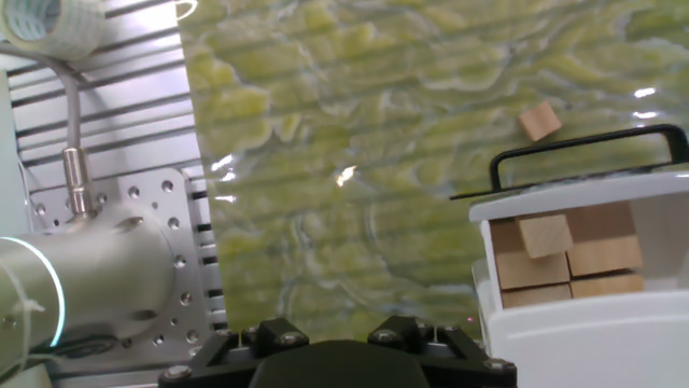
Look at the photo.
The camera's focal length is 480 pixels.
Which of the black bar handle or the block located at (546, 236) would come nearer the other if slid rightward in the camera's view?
The block.
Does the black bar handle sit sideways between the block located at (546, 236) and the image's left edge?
No.
